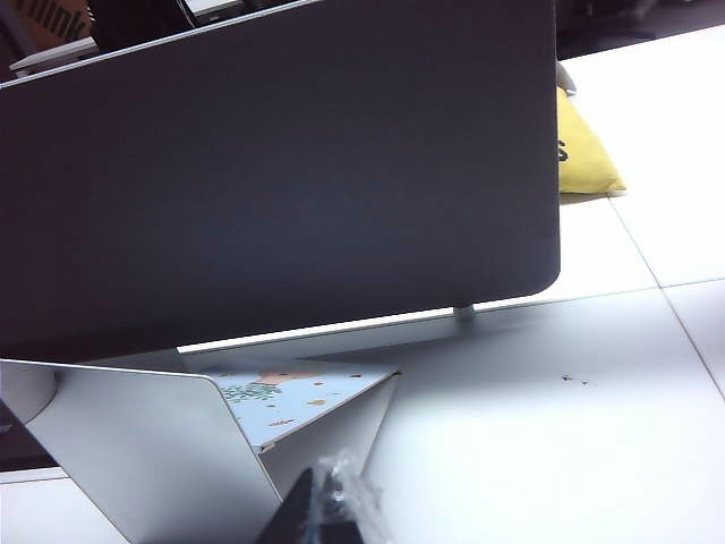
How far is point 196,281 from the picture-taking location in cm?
54.9

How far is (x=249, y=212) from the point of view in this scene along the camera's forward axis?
0.485 m

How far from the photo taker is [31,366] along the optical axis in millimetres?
324

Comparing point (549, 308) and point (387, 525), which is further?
point (549, 308)

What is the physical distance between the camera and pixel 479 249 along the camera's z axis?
19.63 inches

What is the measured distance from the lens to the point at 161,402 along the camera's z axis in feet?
0.977

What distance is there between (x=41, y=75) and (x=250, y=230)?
0.686ft

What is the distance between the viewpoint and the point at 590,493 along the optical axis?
40.1 centimetres

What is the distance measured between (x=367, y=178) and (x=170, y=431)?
0.255 metres

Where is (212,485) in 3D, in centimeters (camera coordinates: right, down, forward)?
(-10.3, 14.1, 33.9)

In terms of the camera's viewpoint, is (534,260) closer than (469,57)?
No

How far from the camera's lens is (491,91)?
393mm

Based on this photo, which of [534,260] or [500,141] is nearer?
[500,141]

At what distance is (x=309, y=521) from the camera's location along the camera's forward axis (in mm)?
88

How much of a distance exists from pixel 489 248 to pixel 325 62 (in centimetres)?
22.9

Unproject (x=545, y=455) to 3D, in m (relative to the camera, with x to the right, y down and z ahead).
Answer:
(0.148, 0.155, 0.435)

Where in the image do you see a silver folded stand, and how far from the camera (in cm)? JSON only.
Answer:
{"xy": [147, 455], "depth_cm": 34.3}

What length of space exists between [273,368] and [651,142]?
641 millimetres
